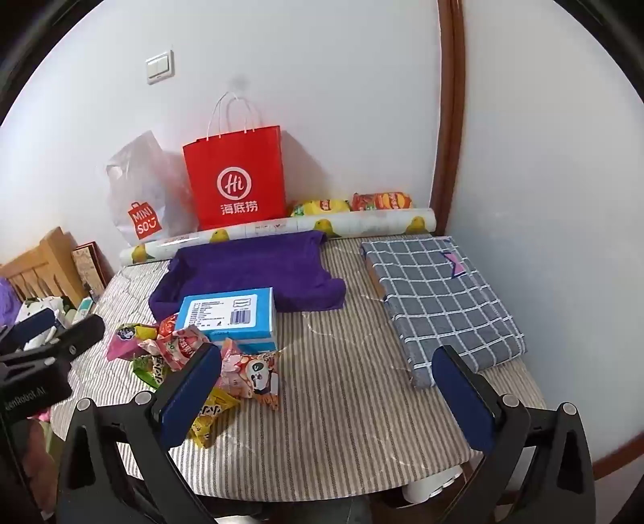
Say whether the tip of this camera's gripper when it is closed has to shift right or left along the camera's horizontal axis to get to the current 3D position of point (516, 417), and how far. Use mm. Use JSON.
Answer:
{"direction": "right", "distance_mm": 60}

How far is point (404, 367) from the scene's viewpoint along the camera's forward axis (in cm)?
32.9

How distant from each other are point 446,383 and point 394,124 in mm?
695

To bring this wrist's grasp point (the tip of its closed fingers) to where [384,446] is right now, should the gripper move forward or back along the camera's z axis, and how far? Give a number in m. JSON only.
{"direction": "forward", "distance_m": 0.114}

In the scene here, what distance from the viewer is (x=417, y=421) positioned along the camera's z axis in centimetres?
26.5

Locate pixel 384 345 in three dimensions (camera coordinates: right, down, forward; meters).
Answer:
(0.088, 0.110, 0.364)

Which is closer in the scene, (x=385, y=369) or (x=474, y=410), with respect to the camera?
(x=474, y=410)

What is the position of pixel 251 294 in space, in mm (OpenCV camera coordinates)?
(-117, 32, 371)

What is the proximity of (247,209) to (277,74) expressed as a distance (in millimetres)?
369

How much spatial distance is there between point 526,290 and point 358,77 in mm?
665

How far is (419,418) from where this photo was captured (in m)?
0.267

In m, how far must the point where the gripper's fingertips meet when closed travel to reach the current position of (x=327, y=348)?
0.245

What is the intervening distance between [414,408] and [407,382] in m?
0.041

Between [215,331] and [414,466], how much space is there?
318mm

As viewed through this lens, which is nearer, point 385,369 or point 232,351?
point 232,351

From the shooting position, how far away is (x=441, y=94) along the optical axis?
1.720ft

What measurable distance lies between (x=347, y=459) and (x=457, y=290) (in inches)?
13.72

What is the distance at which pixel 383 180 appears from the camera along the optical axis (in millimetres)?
694

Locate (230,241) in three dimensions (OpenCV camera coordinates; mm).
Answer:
(-229, -76, 549)

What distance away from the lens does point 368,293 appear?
1.503 feet

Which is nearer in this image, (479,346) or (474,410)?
(474,410)

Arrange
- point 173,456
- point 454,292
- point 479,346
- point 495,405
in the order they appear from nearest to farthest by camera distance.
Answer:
point 495,405 < point 173,456 < point 479,346 < point 454,292

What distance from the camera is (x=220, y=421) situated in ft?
0.864

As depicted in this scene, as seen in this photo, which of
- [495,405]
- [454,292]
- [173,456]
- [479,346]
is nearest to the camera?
[495,405]

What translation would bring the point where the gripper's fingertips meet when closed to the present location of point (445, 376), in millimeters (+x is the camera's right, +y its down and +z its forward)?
(50, 8, -37)

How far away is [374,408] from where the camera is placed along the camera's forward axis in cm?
28.6

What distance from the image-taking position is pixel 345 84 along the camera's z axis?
19.95 inches
